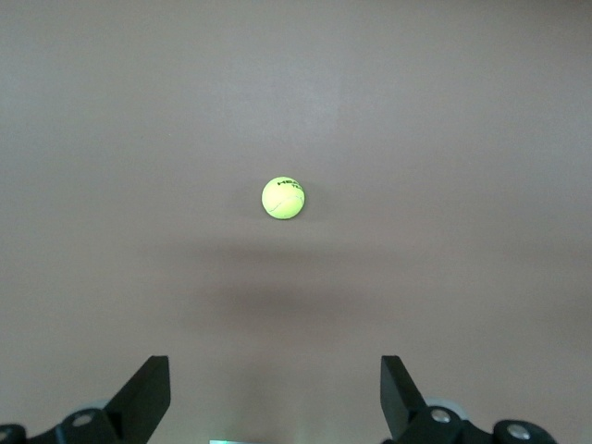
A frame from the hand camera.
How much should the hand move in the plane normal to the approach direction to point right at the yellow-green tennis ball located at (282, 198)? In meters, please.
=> 0.015 m to the left, then 0.070 m up
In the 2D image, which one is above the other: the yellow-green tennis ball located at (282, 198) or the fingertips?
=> the yellow-green tennis ball located at (282, 198)
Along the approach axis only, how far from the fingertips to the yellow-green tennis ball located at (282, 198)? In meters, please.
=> 0.381 m
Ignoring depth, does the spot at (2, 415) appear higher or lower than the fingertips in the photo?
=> lower
